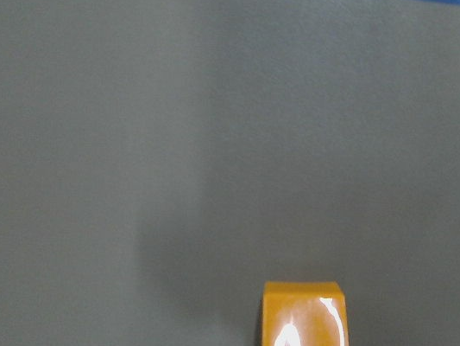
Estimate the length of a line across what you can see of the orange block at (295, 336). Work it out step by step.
Real size ≈ 3.1 cm
Endpoints: (262, 336), (347, 336)
Apparent size = 347 - 262 = 85 px
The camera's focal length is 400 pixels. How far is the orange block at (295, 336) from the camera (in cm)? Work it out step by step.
Distance = focal length × real size / apparent size = 400 × 3.1 / 85 = 14.6 cm
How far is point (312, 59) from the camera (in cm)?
18.0
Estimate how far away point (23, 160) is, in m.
0.183
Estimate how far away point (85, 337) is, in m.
0.181
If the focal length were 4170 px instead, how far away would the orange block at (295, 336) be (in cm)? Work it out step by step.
Distance = focal length × real size / apparent size = 4170 × 3.1 / 85 = 152.1 cm
